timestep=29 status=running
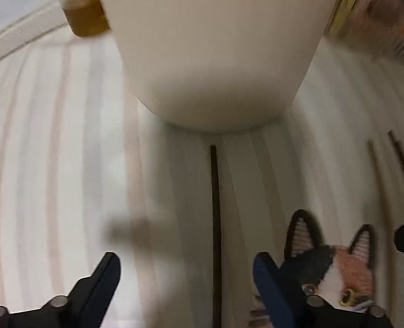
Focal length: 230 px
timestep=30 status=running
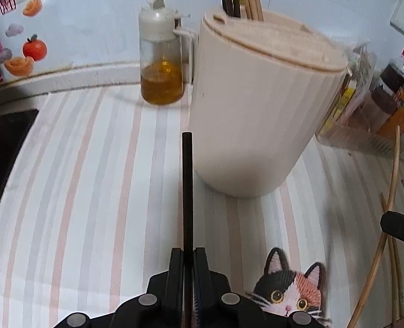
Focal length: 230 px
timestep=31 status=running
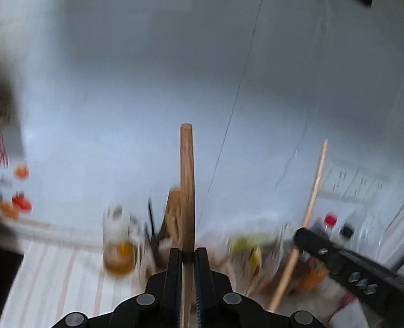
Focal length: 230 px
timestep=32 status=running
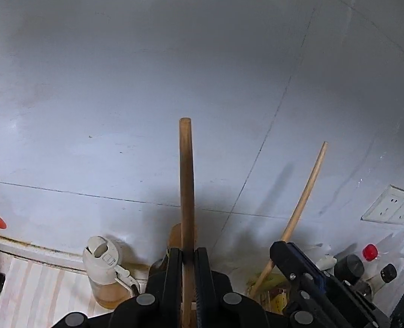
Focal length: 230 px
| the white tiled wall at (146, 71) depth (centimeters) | 18.9 |
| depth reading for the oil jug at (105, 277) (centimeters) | 27.1 |
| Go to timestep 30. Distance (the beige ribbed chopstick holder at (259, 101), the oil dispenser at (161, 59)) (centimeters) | 21.5 |
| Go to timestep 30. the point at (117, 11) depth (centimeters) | 31.1 |
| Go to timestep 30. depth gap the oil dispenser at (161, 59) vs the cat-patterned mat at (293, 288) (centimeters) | 8.4 |
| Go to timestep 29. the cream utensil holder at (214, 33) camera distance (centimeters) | 9.3 |
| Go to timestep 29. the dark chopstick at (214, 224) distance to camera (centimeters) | 15.6 |
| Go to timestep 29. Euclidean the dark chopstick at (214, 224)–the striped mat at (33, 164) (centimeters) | 17.4 |
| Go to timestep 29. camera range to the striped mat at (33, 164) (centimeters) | 17.5 |
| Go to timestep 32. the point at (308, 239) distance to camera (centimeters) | 37.0 |
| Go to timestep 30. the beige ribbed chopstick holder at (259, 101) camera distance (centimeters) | 17.5 |
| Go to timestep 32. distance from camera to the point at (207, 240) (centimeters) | 35.4 |
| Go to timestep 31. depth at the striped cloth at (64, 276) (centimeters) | 41.0 |
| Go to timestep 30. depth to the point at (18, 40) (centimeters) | 30.3 |
